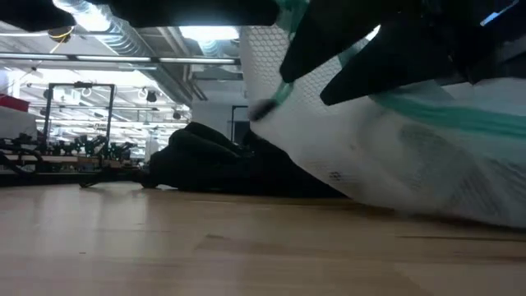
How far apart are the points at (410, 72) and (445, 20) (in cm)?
3.3
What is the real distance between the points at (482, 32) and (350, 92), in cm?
8.3
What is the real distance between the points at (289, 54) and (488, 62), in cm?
12.0
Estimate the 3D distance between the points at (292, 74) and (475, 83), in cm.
12.4
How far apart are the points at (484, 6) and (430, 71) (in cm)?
3.7
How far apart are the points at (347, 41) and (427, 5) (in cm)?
5.8
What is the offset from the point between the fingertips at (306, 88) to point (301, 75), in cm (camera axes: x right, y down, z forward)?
-0.7, -0.3, -2.3
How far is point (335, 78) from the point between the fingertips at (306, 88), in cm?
2.5
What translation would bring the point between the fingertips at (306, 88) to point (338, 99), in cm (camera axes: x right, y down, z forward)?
2.4, 0.6, 0.7
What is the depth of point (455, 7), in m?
0.136
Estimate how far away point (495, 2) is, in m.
0.126
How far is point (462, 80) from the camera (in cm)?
19.2
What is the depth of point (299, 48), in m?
0.151
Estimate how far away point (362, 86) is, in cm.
17.4
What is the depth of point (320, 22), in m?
0.137
